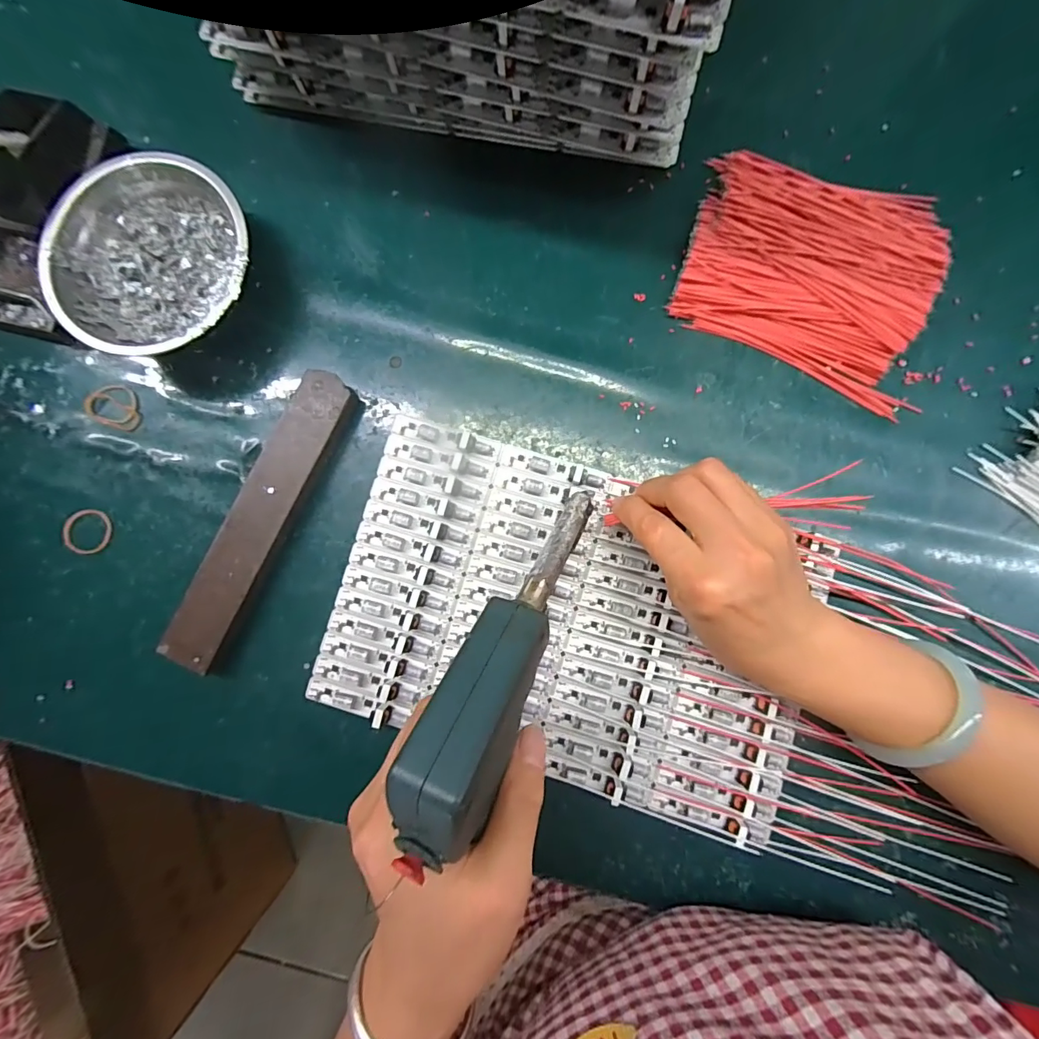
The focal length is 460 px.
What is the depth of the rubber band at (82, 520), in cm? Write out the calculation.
Endpoints: (60, 532), (114, 532)
Physical size ≈ 3.5 cm
Apparent size = 114 − 60 = 54 px
Distance from the camera = focal length × physical size / apparent size = 460 × 3.5 / 54 = 29.8 cm
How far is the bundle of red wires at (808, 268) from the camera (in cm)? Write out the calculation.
Endpoints: (686, 248), (931, 311)
Physical size ≈ 16.3 cm
Apparent size = √((931 − 686)² + (311 − 248)²) = 253 px
Distance from the camera = focal length × physical size / apparent size = 460 × 16.3 / 253 = 29.6 cm
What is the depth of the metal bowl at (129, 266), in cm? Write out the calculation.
Endpoints: (36, 253), (249, 253)
Physical size ≈ 13.5 cm
Apparent size = 249 − 36 = 213 px
Distance from the camera = focal length × physical size / apparent size = 460 × 13.5 / 213 = 29.2 cm
